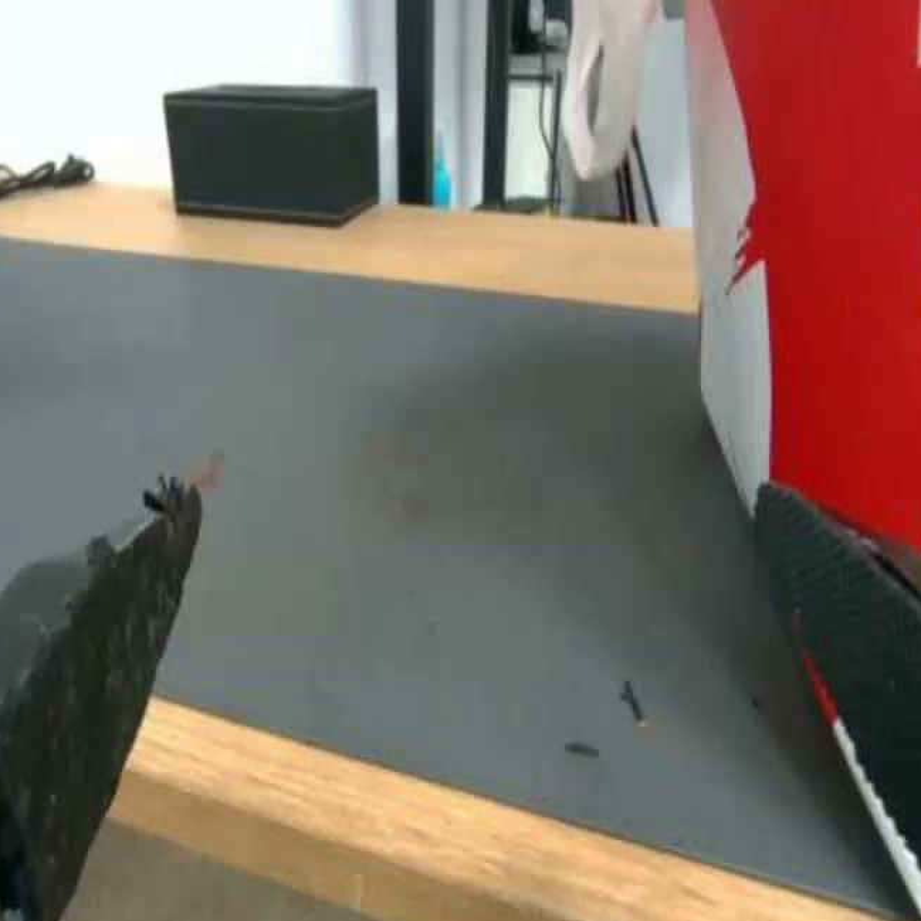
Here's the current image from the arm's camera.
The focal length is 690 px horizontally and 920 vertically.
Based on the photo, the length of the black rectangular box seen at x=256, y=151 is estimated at 22.3 centimeters.
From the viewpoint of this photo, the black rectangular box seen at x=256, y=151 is 71.8 centimeters away.
